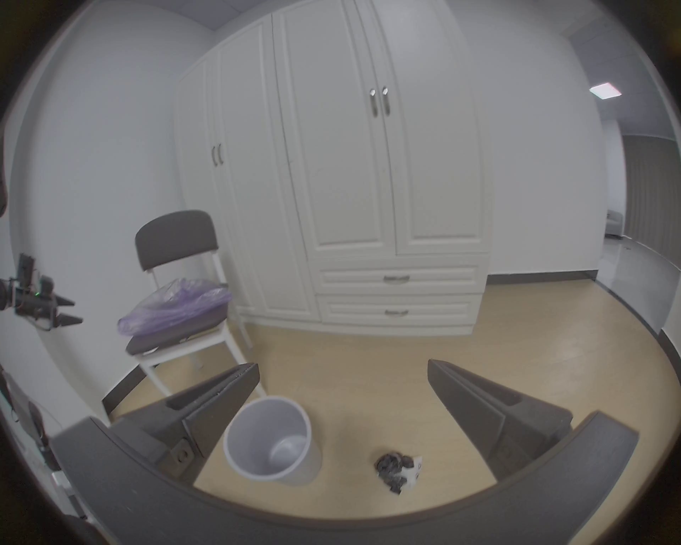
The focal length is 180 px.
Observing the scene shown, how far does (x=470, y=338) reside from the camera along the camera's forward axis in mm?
782

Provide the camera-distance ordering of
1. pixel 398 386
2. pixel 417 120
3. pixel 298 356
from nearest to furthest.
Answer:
pixel 417 120
pixel 398 386
pixel 298 356

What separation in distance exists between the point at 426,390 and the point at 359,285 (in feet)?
1.723

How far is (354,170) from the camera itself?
25.17 inches

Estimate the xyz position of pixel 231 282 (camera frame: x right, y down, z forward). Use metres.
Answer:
(-0.687, 0.060, 1.053)

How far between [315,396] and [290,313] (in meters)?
0.495

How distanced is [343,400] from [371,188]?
820 mm

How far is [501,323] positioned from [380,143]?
1.097 m

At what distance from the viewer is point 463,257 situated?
2.148 ft

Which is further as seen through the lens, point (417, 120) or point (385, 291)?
point (385, 291)

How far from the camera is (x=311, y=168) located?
67.0 centimetres

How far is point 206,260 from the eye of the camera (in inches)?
40.86

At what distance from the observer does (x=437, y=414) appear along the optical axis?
0.497 metres

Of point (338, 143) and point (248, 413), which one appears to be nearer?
point (248, 413)

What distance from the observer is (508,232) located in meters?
0.999

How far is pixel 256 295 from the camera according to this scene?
1.038m

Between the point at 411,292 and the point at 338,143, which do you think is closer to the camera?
the point at 338,143

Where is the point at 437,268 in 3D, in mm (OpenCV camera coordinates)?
(397, -20, 704)

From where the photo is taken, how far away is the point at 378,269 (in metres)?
0.773

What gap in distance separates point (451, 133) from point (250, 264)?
1097 mm

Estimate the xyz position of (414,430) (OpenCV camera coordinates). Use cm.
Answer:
(24.4, 52.2, 46.6)

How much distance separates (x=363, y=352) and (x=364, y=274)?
385 mm

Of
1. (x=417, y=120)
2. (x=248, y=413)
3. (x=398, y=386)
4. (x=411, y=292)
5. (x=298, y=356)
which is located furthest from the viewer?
(x=298, y=356)
